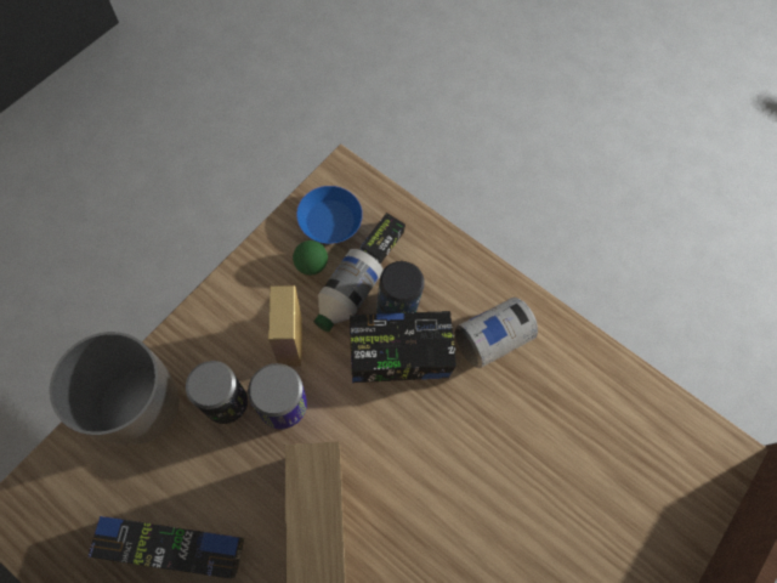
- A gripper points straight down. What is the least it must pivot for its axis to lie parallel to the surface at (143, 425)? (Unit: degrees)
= 1
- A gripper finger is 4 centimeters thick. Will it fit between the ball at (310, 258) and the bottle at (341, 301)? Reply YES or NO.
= NO
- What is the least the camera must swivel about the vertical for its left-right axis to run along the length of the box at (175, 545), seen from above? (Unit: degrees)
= 8
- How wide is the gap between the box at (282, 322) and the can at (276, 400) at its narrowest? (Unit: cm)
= 2
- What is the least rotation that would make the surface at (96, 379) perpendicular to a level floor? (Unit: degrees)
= 6
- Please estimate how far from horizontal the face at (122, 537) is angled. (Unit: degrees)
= 0
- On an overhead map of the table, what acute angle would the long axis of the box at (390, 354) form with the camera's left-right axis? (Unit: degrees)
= 4
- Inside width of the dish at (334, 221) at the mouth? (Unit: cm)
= 11
